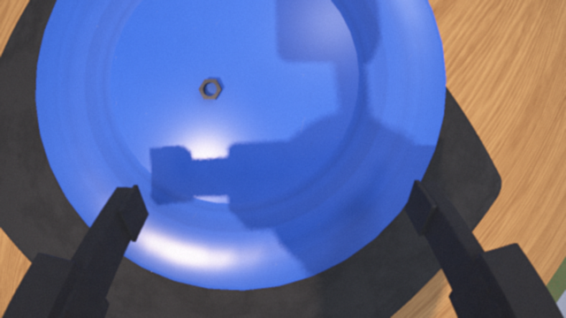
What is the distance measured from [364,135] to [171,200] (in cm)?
10.7

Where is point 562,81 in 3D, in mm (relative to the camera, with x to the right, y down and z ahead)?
(284, -78, 150)

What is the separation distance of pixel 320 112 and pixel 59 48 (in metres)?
0.149

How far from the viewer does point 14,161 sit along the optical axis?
0.119 metres

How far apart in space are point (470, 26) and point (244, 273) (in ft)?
0.700

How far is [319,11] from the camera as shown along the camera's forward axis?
0.391 feet

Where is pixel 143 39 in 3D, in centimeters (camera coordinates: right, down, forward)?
(-7.2, -6.2, 11.3)

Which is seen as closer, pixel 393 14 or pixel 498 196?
pixel 393 14

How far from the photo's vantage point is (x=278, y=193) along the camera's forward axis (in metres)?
0.137

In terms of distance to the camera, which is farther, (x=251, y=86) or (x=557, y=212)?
(x=557, y=212)

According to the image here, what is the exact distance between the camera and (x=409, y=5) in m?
0.113

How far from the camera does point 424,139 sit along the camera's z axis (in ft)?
0.419

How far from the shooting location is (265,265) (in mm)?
135

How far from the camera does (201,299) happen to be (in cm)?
15.2

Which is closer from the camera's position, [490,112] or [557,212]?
[490,112]

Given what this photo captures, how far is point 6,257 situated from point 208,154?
9.15 inches

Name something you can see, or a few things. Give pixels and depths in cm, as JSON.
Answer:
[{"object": "plate", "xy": [253, 152], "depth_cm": 13.1}, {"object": "nut", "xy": [203, 87], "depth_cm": 11.8}]

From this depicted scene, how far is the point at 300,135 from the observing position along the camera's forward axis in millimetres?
132
